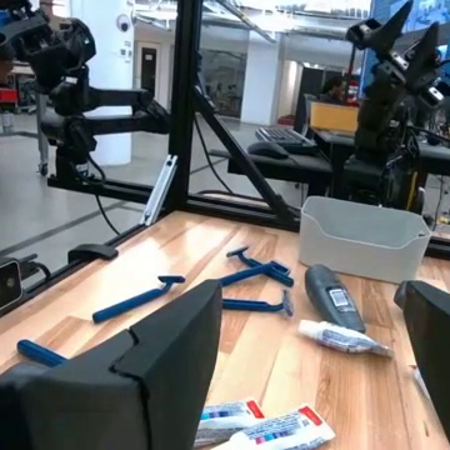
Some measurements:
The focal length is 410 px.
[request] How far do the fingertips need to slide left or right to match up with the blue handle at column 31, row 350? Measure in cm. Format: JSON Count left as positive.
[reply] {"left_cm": 22.5}
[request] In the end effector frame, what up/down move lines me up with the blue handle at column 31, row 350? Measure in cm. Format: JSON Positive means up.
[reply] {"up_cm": -16.9}
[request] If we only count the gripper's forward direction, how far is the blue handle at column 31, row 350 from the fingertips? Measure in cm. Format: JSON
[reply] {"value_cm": 19.5}
